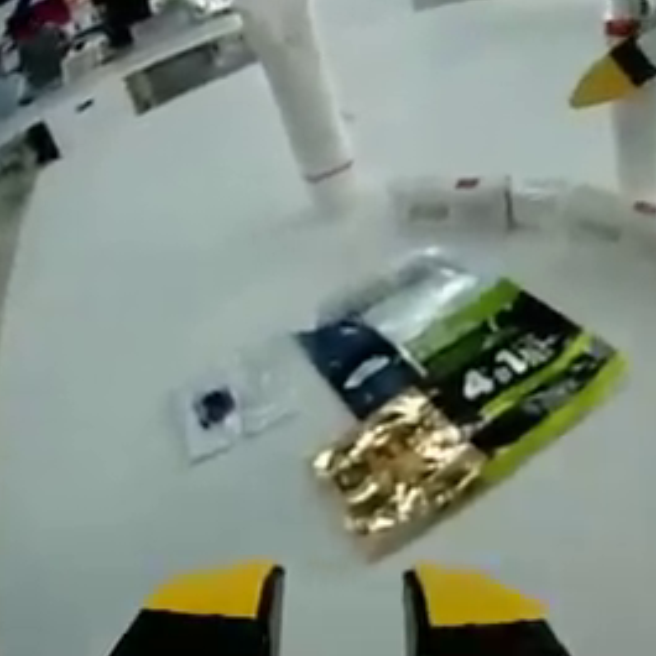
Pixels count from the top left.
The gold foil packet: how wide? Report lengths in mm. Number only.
62
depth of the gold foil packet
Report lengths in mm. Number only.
222
